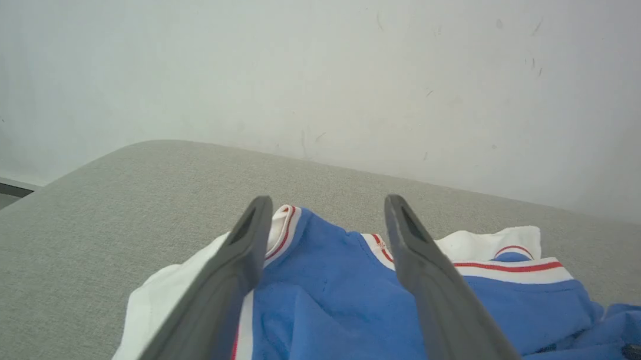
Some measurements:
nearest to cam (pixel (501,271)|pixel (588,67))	Pixel (501,271).
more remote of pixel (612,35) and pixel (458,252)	Pixel (612,35).
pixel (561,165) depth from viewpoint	54.5 cm.
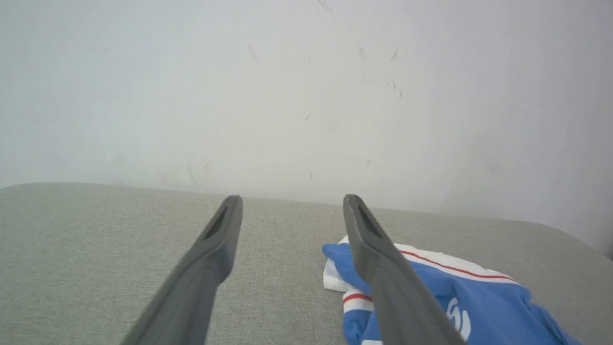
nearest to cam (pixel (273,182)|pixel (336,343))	Pixel (336,343).
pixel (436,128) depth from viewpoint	55.9 cm.
